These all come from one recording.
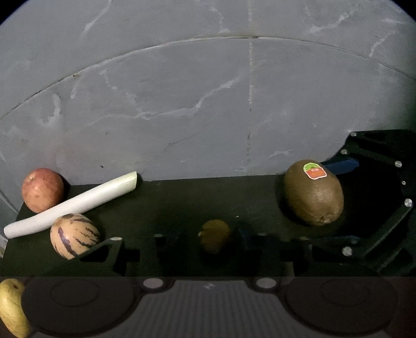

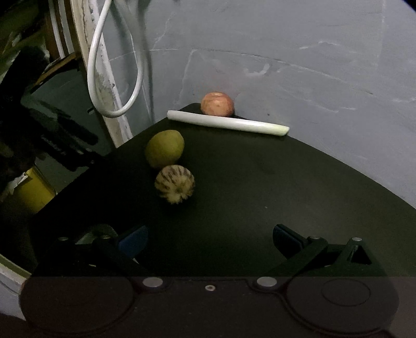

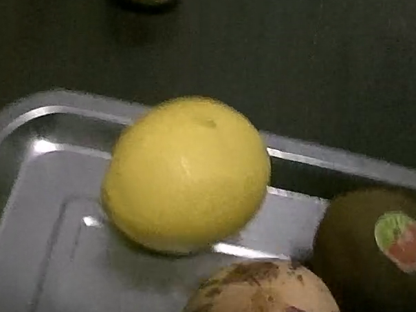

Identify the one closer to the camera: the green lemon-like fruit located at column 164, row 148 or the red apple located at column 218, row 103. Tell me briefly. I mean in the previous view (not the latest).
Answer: Looks like the green lemon-like fruit.
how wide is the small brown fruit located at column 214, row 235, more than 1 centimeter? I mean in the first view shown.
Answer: yes
